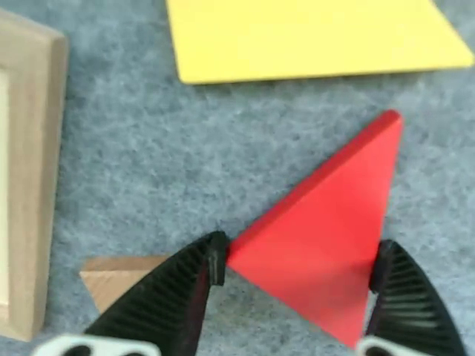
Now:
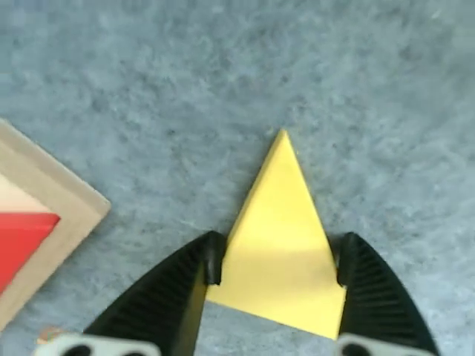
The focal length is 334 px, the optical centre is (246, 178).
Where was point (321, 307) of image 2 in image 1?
[413, 49]
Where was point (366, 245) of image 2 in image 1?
on the gripper
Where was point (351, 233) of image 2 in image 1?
on the gripper
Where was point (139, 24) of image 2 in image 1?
out of view
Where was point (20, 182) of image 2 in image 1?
out of view
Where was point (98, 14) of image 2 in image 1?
out of view
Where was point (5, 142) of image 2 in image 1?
out of view
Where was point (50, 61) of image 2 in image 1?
out of view
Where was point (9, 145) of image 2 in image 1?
out of view
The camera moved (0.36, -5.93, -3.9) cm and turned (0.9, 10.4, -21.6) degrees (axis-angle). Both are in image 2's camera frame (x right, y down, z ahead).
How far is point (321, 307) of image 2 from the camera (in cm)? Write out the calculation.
In image 1: (413, 49)
Lens distortion: small
Corrected for the turn = (413, 49) rotated by (-0.9, -10.4, 21.6) degrees = (374, 119)
Disparity in y = 119 - 307 = -188 px
Pixels from centre = 119 - 178 = -59 px
Depth = (focal length × move down - pixels from centre × move ahead) / disparity = (334 × (-5.93) - (-59) × (-3.9)) / (-188) = (-1980.62 - 230.1) / (-188) = -2210.72 / (-188) = 11.8 cm
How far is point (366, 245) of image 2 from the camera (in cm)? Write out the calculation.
In image 1: it moves with the camera, so can't triangulate
Depth ≈ 10.7 cm
